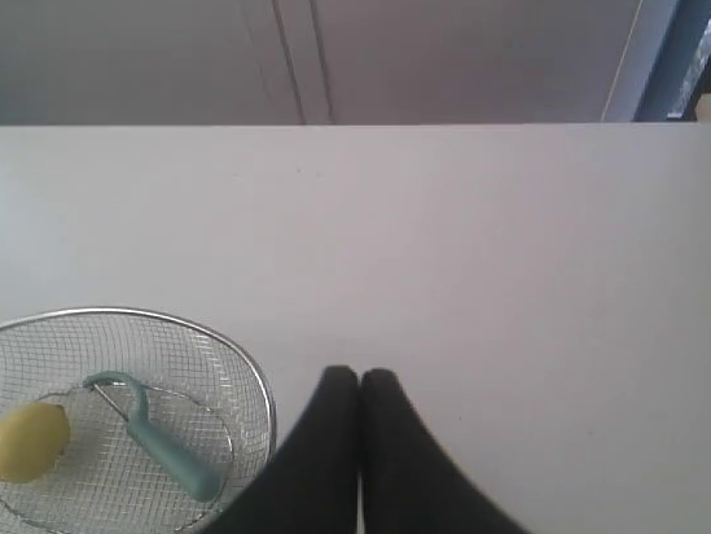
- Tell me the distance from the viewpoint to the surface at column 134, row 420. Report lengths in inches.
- Roughly 22.1 inches.
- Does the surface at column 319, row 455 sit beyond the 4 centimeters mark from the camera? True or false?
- True.
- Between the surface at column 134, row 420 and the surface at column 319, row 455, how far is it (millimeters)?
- Roughly 523 millimeters.
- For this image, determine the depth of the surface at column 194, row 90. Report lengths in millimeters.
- Roughly 966 millimeters.
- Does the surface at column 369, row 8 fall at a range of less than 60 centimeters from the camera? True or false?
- False.
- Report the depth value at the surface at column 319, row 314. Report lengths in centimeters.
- Roughly 60.5 centimeters.
